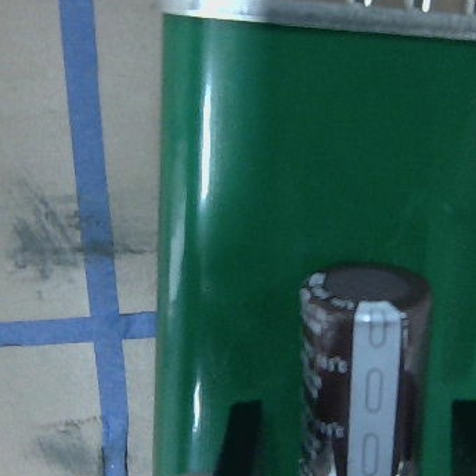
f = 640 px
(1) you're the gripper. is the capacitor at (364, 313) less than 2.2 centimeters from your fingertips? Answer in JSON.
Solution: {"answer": false}
